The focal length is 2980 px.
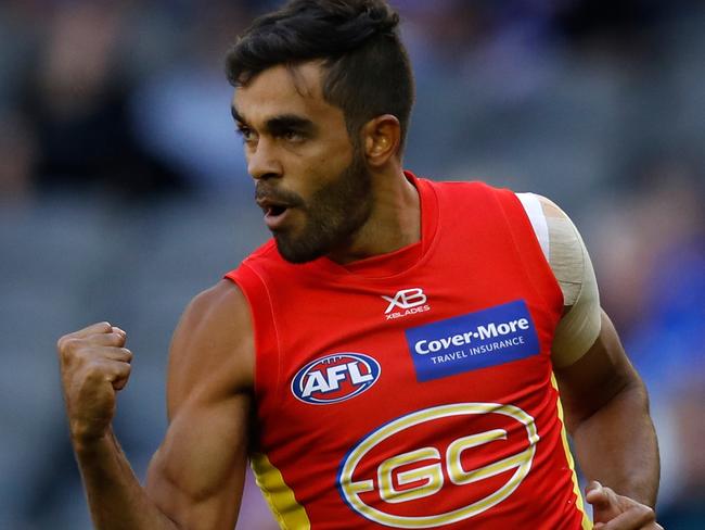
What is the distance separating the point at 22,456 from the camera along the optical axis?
16.0 metres

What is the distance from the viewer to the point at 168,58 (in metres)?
19.0

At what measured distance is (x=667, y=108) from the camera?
17937 millimetres

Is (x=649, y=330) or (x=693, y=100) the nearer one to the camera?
(x=649, y=330)

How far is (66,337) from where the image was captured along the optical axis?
279 inches

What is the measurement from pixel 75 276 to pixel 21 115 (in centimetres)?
115

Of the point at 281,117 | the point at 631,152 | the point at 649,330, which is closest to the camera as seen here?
the point at 281,117

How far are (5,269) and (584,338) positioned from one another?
9.57m

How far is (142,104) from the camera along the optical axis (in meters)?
18.1

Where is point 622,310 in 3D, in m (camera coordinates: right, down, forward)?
(1.37, 0.23, 15.12)

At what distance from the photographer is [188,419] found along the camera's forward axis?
7.54 metres

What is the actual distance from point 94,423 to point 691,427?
284 inches

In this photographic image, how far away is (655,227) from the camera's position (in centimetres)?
1569

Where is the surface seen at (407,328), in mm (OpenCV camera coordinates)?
(146, 169, 7953)

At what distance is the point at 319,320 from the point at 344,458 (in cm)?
38

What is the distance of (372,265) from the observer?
8.12m

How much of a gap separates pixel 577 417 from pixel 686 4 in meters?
9.83

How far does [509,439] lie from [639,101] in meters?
10.1

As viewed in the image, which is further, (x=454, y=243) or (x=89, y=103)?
(x=89, y=103)

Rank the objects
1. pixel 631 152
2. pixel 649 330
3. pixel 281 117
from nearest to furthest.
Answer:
pixel 281 117, pixel 649 330, pixel 631 152

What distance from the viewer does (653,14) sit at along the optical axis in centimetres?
1862

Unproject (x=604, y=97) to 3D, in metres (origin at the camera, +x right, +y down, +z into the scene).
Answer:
(1.51, -1.00, 17.81)

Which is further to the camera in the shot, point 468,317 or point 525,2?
point 525,2
